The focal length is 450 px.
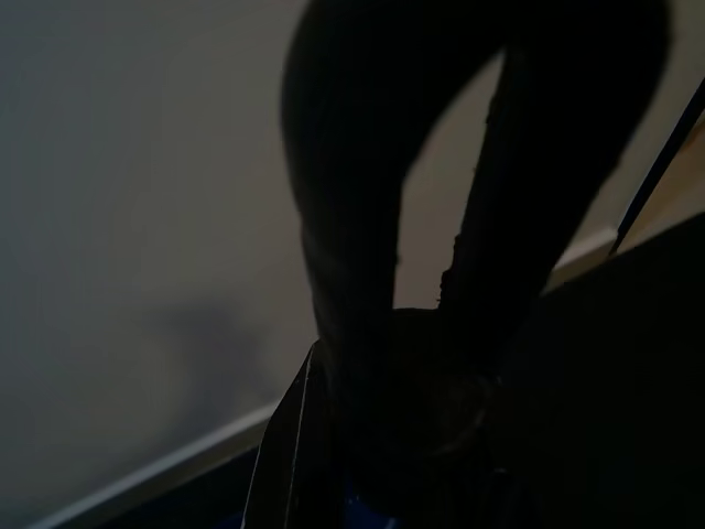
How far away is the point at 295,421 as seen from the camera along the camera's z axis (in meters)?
0.07

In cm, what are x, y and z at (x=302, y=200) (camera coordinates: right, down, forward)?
(-0.7, -0.8, 6.2)

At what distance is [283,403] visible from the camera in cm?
7.6

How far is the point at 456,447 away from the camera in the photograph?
0.07 meters

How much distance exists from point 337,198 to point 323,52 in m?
0.02

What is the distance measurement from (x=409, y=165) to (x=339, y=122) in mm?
11

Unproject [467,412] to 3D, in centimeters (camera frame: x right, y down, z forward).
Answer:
(1.7, 2.3, 6.6)

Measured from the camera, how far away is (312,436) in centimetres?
6.9

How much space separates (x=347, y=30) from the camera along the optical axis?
42 mm

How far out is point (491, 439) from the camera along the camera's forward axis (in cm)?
6.6

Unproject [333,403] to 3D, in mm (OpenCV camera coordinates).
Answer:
(-3, 24, 73)

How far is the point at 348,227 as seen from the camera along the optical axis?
5.9 centimetres

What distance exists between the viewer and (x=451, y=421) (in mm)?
66

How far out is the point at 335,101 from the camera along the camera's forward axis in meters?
0.05
